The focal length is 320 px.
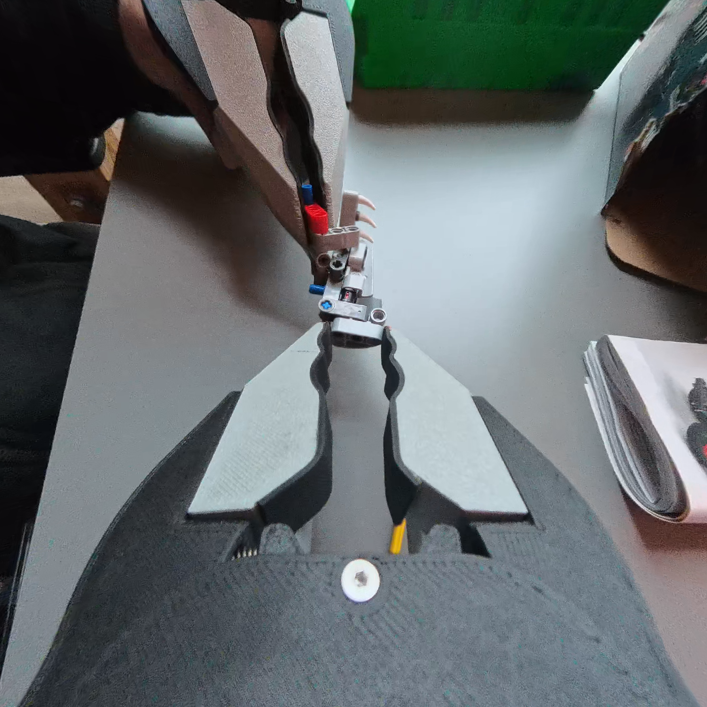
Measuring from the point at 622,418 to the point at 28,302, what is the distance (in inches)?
14.03

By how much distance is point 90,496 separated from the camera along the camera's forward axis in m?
0.145

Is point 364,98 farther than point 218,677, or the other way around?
point 364,98

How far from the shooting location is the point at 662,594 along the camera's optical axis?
148 millimetres

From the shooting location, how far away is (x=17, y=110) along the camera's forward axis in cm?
22.8

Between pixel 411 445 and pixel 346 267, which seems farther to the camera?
pixel 346 267

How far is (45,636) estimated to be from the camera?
0.124m

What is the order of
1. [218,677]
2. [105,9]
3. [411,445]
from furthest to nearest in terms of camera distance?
[105,9] → [411,445] → [218,677]

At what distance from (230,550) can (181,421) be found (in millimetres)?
125

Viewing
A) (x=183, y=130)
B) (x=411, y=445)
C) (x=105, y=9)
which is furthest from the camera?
(x=183, y=130)

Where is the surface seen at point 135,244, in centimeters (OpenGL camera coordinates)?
(-13.8, 6.8, -20.7)

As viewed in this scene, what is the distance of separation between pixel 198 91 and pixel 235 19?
0.036 m

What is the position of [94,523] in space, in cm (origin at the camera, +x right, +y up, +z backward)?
(-11.4, -7.6, -14.1)

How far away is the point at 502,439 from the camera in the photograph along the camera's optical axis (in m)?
0.079

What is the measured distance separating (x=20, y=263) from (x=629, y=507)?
14.91 inches

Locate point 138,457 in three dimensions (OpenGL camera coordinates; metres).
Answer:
(-0.103, -0.051, -0.154)

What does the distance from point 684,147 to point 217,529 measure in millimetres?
452

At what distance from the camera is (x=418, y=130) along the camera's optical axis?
0.290 metres

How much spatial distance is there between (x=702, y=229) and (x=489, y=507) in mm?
360

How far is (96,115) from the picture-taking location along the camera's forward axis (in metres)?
0.241

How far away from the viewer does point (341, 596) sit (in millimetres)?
47

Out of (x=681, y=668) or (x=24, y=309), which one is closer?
(x=681, y=668)

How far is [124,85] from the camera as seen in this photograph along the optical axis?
0.717 feet
